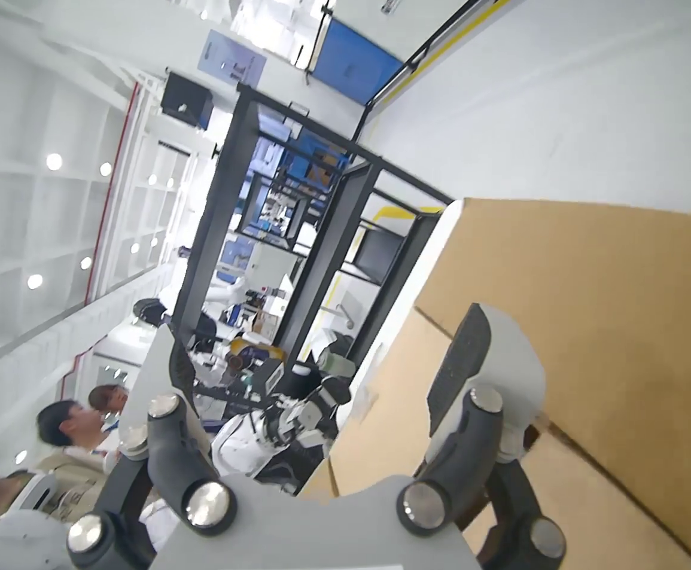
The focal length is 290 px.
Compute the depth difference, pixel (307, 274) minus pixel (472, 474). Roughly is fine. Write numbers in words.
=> one hundred two centimetres
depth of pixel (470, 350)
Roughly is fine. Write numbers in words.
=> nine centimetres
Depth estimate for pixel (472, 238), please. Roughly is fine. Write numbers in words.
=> twenty-six centimetres
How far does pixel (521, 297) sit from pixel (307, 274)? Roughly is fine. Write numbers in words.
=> ninety-two centimetres
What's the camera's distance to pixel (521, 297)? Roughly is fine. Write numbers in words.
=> twenty centimetres
